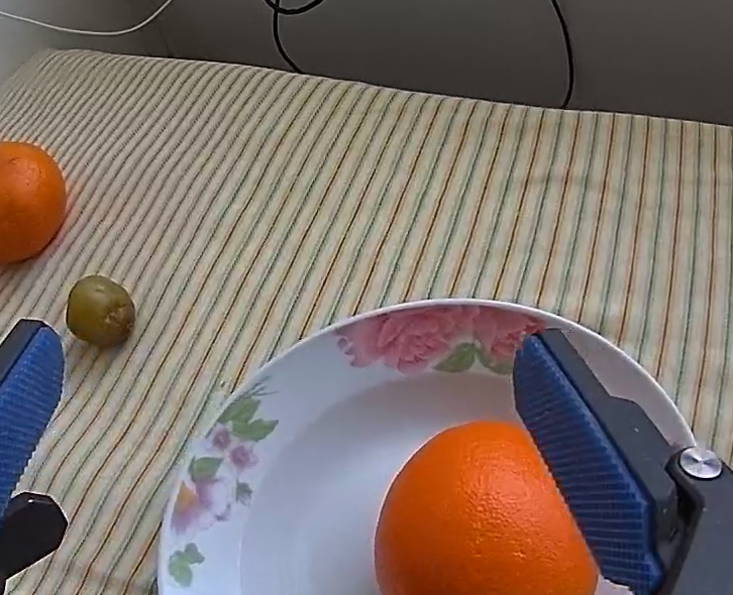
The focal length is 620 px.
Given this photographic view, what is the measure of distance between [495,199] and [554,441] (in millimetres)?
202

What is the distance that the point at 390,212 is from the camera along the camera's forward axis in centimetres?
29.6

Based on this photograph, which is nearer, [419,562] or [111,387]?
[419,562]

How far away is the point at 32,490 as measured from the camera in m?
0.240

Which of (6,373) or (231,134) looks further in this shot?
(231,134)

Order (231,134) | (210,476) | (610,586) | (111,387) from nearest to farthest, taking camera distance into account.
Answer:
(610,586), (210,476), (111,387), (231,134)

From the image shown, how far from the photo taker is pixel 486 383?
0.744ft

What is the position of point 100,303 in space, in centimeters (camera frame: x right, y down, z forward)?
(-12.0, 0.6, 26.6)

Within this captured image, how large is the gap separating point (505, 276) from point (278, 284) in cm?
10.2

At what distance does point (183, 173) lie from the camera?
0.330 m

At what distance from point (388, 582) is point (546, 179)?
0.202 metres

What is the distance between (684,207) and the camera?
26.7 cm

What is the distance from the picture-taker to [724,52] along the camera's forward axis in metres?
0.378

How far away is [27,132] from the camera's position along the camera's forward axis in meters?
0.383

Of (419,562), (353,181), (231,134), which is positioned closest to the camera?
(419,562)

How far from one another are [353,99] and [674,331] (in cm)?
21.5

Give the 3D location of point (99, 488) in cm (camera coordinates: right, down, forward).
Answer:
(-10.8, 8.6, 23.9)

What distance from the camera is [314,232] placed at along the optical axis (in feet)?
0.975

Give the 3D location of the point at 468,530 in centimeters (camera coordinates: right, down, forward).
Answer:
(2.7, 6.1, 15.2)

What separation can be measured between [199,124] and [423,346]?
0.686 ft

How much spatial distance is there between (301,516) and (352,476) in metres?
0.024

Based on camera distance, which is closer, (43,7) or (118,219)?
(118,219)

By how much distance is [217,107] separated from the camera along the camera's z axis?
14.06 inches
